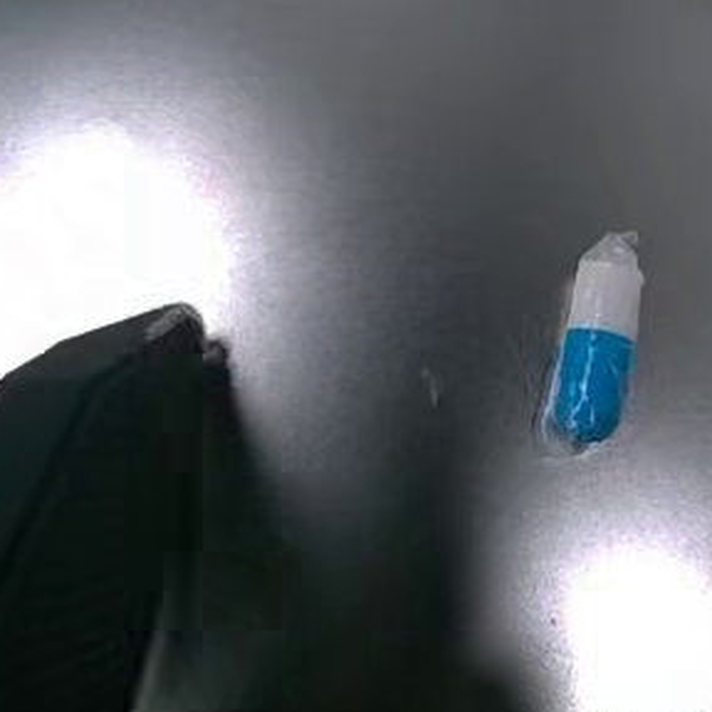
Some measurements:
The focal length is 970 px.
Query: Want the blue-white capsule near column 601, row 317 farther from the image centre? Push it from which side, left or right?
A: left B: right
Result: A
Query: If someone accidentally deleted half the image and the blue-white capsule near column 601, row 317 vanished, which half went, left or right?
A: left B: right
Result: B
